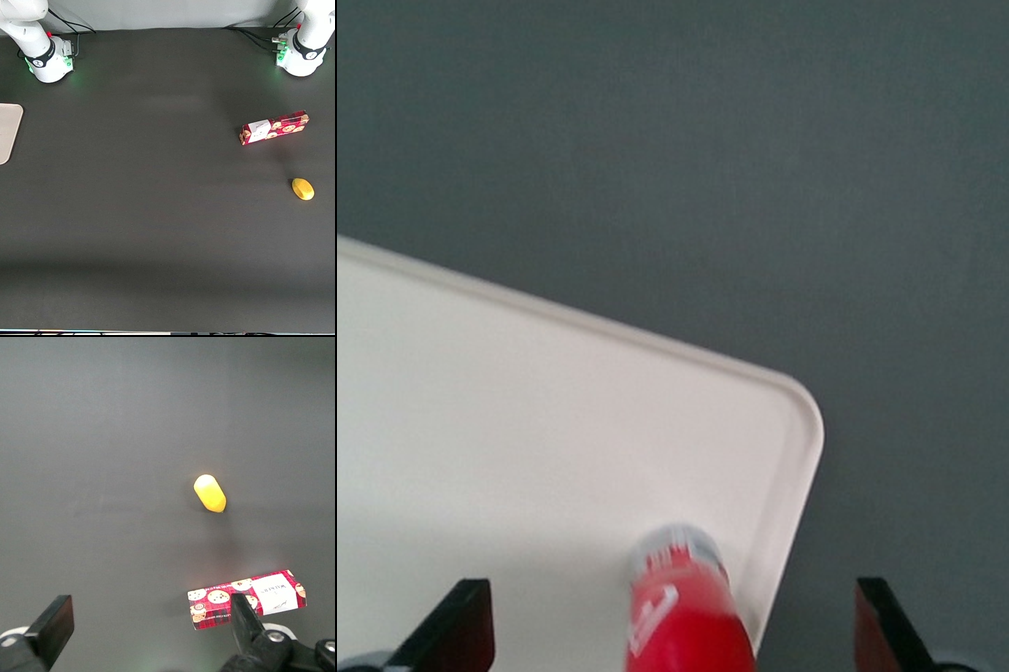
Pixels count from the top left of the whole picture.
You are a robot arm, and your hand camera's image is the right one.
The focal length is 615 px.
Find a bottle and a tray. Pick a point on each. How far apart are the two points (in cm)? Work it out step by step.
Bottle: pixel (689, 655), depth ≈ 22.3 cm
Tray: pixel (428, 474), depth ≈ 31.5 cm
Offset in the image plane ≈ 14.7 cm
Depth offset = 31.5 − 22.3 = 9.2 cm
Straight-line distance = √(offset in the image plane² + depth offset²) = √(14.7² + 9.2²) = 17.3 cm
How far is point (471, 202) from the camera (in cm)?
30.9
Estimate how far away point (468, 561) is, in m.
0.32
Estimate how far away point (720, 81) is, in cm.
32.1
